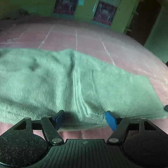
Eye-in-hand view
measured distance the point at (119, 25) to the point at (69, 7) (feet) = 3.5
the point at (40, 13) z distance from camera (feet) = 4.2
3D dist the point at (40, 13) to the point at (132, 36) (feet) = 7.8
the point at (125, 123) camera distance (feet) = 0.3
